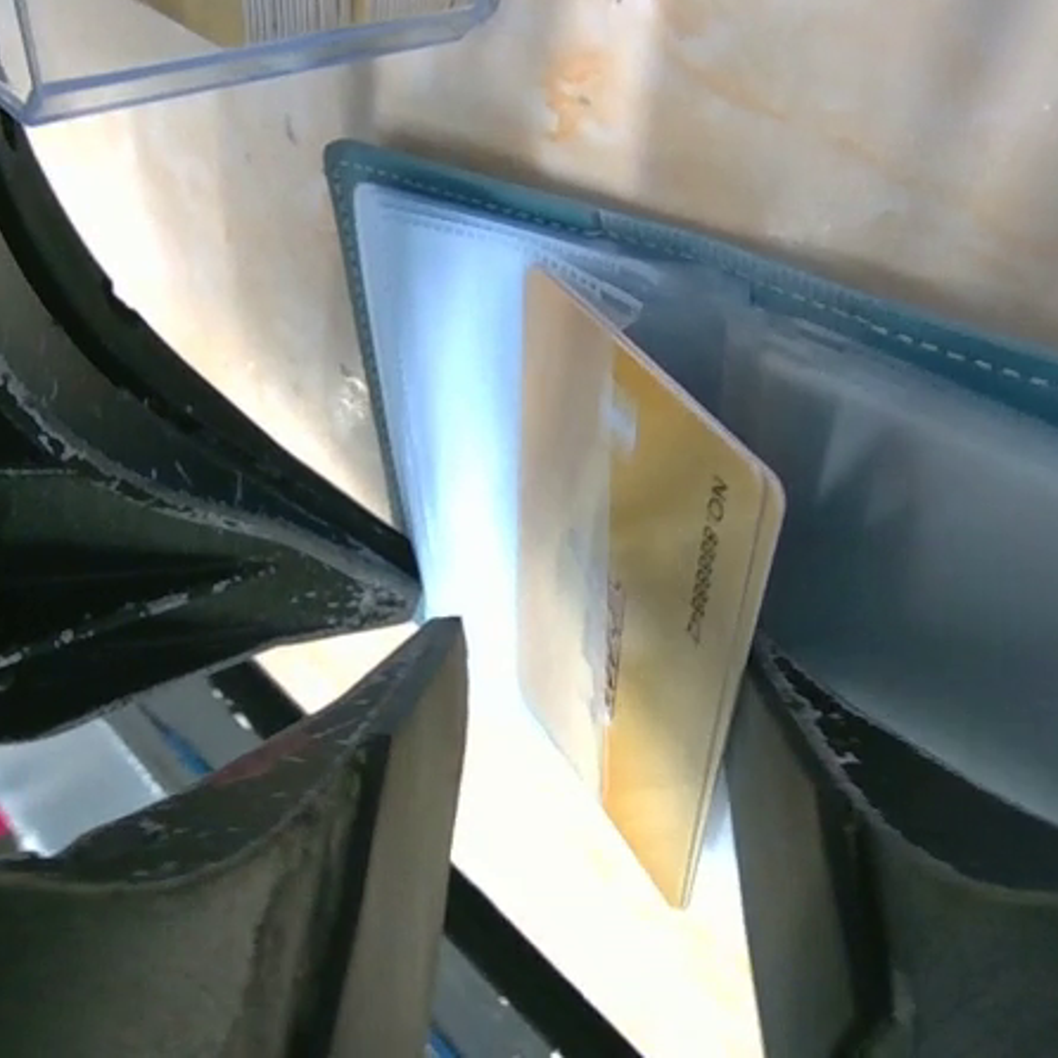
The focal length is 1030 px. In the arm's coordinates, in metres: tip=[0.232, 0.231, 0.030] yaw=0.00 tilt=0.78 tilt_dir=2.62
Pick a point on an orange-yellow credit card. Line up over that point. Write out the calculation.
Orange-yellow credit card: at (646, 494)
Where the gripper would land: (604, 630)
Offset right in the image ~ 0.009 m
Offset up in the image ~ 0.026 m
Image right, in the arm's axes = (cos(yaw), sin(yaw)) = (cos(0.00), sin(0.00)) = (1.000, 0.000)
Image up, in the arm's axes = (-sin(yaw), cos(yaw)) = (0.000, 1.000)
Move = offset right * image right + offset up * image up = 0.009 * (1.000, 0.000) + 0.026 * (0.000, 1.000) = (0.009, 0.026) m
New position = tip + move = (0.232, 0.231) + (0.009, 0.026) = (0.241, 0.257) m
Length of the move = sqrt(0.009**2 + 0.026**2) = 0.028 m
Already lined up (within 0.02 m)? 0.028 >= 0.02, so no
